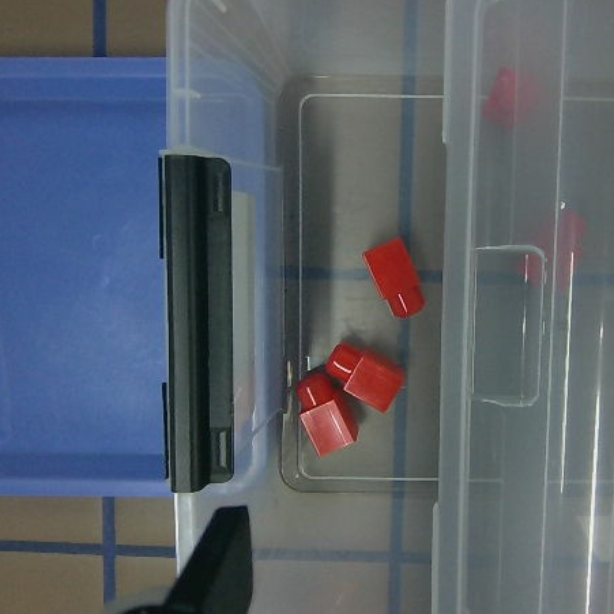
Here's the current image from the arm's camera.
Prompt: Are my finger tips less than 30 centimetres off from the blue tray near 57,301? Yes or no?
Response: No.

